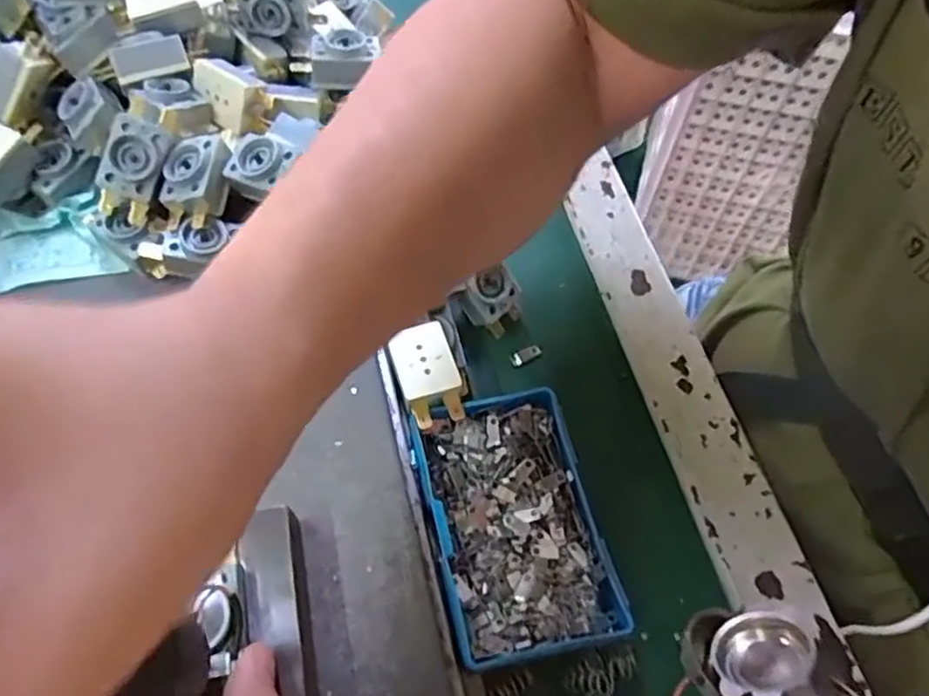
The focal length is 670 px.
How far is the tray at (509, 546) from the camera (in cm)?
30.3
